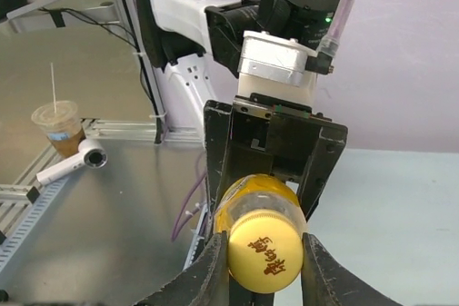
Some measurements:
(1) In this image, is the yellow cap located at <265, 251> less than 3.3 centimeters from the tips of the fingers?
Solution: yes
